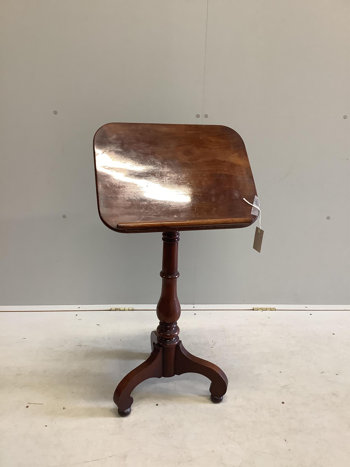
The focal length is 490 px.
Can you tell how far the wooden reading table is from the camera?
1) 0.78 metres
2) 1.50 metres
2)
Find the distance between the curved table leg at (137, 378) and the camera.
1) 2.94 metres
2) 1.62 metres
2)
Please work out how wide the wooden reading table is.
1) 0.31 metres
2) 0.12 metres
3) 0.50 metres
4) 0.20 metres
3)
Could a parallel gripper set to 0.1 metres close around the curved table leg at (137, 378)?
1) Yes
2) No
1)
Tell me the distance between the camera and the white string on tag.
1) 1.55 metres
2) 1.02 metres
1)
